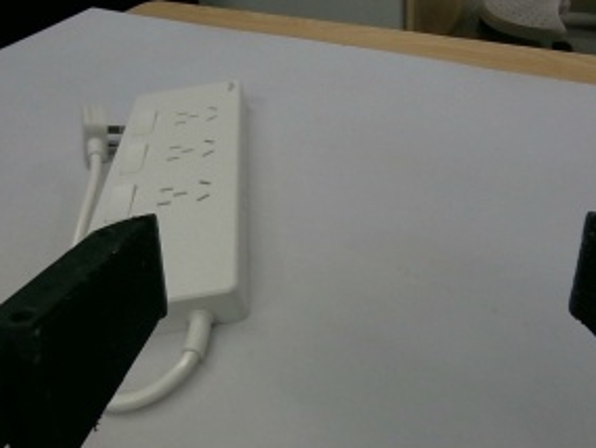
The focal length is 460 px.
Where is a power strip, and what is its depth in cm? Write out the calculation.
Pixel: (176, 176)
Opposite edges: (94, 210), (240, 205)
Size in the image = sqrt((240 - 94)^2 + (210 - 205)^2) = 146 px
Physical size ≈ 8.8 cm
Distance from the camera = focal length * physical size / size in the image = 460 * 8.8 / 146 = 27.7 cm
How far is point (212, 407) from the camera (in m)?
0.195
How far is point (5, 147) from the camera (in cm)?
37.6
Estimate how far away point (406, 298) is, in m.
0.227
